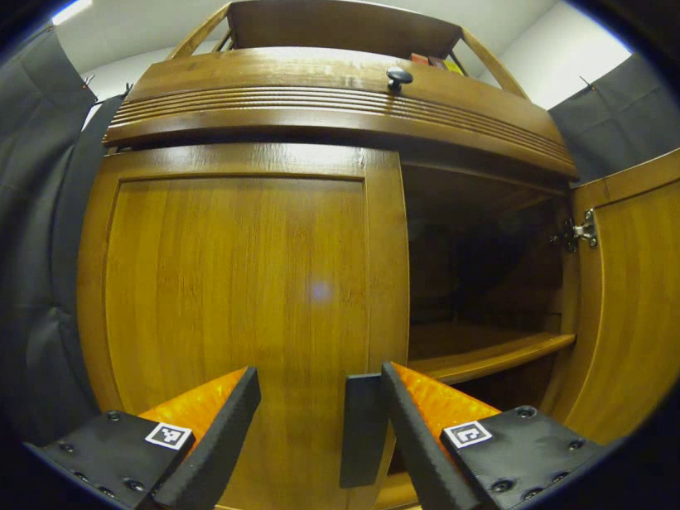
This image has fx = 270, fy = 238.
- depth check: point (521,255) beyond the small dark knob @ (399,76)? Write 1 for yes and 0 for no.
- 1
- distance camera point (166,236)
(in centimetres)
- About 16.7 centimetres.
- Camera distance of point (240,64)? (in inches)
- It's 7.6 inches away.
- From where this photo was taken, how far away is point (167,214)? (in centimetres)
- It's 16.9 centimetres away.
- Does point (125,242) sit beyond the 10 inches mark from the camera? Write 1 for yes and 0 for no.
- 0
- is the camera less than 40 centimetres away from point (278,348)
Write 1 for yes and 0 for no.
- 1
